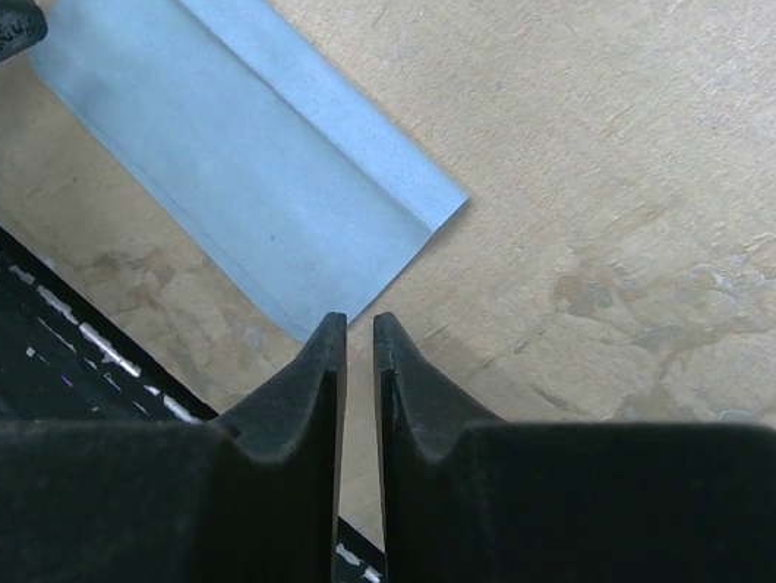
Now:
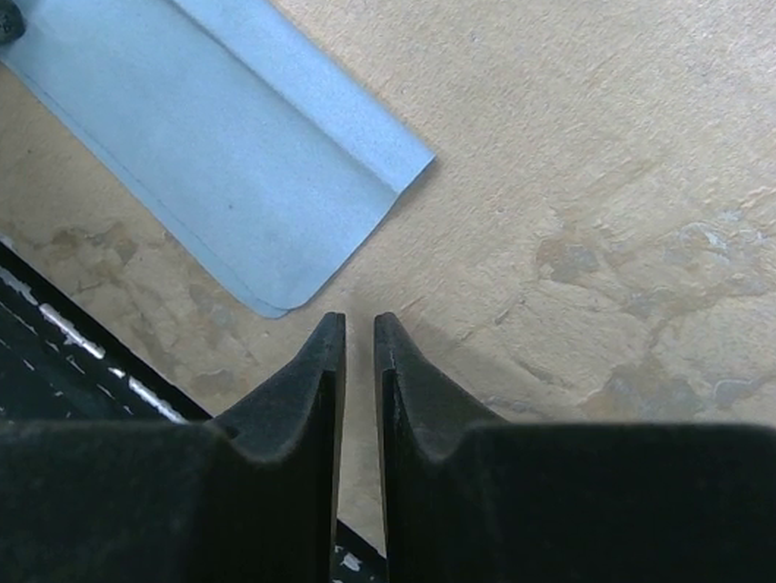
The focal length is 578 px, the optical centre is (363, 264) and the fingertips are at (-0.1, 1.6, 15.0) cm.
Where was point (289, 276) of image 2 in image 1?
[326, 303]
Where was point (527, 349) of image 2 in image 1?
[544, 377]
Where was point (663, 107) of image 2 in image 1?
[676, 156]
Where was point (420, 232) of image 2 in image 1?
[446, 265]
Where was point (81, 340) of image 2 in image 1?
[118, 359]
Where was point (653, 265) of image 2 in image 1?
[663, 302]
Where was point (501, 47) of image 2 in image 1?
[525, 96]
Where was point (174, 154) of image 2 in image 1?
[220, 187]
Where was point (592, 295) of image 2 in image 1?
[605, 328]
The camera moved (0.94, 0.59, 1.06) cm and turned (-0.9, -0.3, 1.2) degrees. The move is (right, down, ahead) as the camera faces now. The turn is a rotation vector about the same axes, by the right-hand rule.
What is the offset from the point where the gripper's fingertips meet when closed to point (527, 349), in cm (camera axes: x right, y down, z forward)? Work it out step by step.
Match in image 1: (544, 377)
Lens distortion: small
Corrected for the turn = (544, 377) rotated by (0.9, 0.3, -1.2) degrees = (549, 364)
Parallax in x = 549 − 527 = 22 px
Pixels from centre = 549 − 363 = 186 px
Depth = (focal length × move right − pixels from centre × move ahead) / parallax = (578 × 0.94 − 186 × 1.06) / 22 = (543.32 − 197.16) / 22 = 346.16 / 22 = 15.7 cm
Right of the camera = (x − centre x) × depth / focal length = (527 − 363) × 15.7 / 578 = 4.5 cm
Down from the camera = (y − centre y) × depth / focal length = (349 − 264) × 15.7 / 578 = 2.3 cm
Offset = (right, down, depth) − fingertips = (4.5, 2.3, 15.7) − (-0.1, 1.6, 15.0) = (4.6, 0.7, 0.7) cm
If I closed now, would that point be between the fingertips? maybe
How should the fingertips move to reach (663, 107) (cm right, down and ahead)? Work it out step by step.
Match in image 1: (676, 156)
Lens distortion: small
Corrected for the turn = (676, 156) rotated by (0.9, 0.3, -1.2) degrees = (678, 140)
Parallax in y = 140 − 107 = 33 px
Pixels from centre = 140 − 264 = -124 px
Depth = (focal length × move down − pixels from centre × move ahead) / parallax = (578 × 0.59 − (-124) × 1.06) / 33 = (341.02 − (-131.44)) / 33 = 472.46 / 33 = 14.3 cm
Right of the camera = (x − centre x) × depth / focal length = (663 − 363) × 14.3 / 578 = 7.4 cm
Down from the camera = (y − centre y) × depth / focal length = (107 − 264) × 14.3 / 578 = -3.9 cm
Offset = (right, down, depth) − fingertips = (7.4, -3.9, 14.3) − (-0.1, 1.6, 15.0) = (7.5, -5.5, -0.7) cm
If I closed now, would that point be between the fingertips? no
